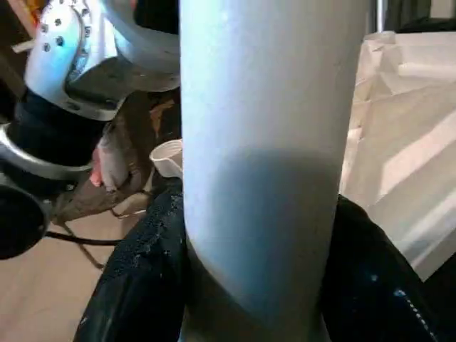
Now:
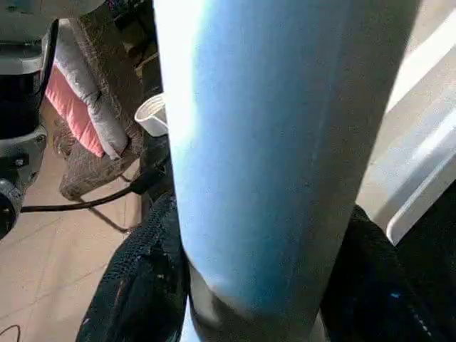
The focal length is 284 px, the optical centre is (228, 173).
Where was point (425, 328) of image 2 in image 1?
on the gripper
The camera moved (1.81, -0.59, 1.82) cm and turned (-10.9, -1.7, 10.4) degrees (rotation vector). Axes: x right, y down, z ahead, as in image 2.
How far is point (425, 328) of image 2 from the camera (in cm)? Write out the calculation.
In image 1: it moves with the camera, so can't triangulate
Depth by eye ≈ 5.3 cm
